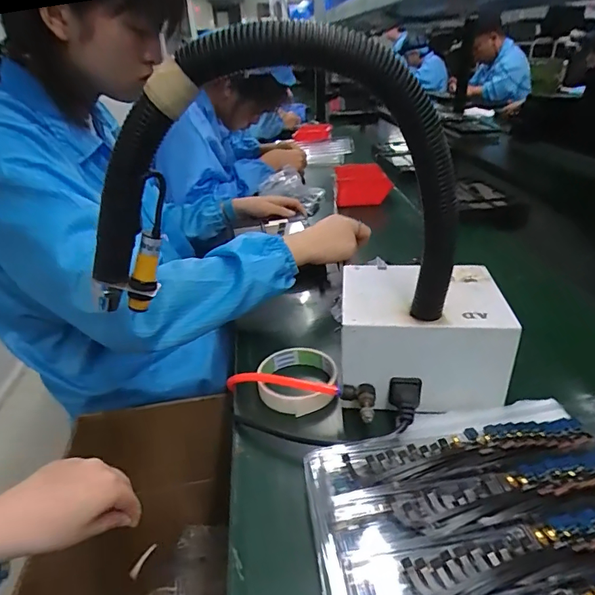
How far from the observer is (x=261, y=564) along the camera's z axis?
1.072ft

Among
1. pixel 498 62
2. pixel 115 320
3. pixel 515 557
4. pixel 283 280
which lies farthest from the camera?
pixel 498 62

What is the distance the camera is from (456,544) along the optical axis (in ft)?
0.952

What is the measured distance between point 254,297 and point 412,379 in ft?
0.679

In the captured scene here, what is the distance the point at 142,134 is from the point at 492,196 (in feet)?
2.559

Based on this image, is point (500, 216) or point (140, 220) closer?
point (140, 220)

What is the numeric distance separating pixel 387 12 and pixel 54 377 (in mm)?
1166

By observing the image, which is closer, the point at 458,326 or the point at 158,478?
the point at 458,326

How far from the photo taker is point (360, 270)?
1.568 ft

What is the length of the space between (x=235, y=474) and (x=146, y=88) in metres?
0.310

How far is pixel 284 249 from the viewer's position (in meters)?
0.544

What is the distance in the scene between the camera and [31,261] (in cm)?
52.5

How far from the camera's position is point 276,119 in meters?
1.289

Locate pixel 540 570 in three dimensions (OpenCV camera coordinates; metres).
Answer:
(0.150, 0.169, 0.270)

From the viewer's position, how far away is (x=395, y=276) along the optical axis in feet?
1.482

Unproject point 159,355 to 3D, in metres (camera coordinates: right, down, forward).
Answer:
(-0.230, 0.097, 0.732)

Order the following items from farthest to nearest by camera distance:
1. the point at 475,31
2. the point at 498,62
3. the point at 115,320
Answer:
the point at 498,62 > the point at 475,31 > the point at 115,320

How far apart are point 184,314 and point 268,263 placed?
115 mm

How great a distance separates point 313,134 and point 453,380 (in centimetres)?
108.0

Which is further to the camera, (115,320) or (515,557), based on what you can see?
(115,320)

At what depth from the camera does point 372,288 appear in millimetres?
445

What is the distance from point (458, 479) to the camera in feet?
1.083

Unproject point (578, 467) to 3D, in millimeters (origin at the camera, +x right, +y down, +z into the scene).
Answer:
(212, 129, 330)
